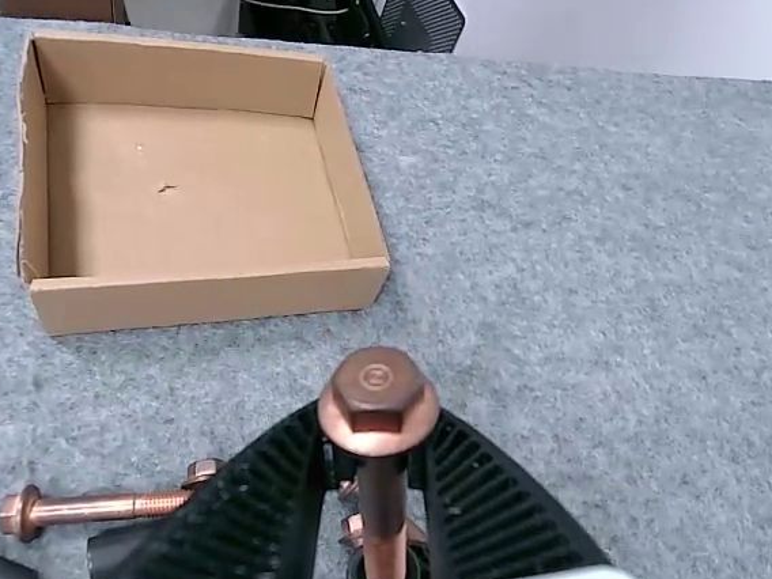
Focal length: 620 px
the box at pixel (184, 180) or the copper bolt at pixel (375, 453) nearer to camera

the copper bolt

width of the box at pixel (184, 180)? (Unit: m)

0.164 metres

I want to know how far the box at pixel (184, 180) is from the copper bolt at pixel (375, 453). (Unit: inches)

11.5 inches

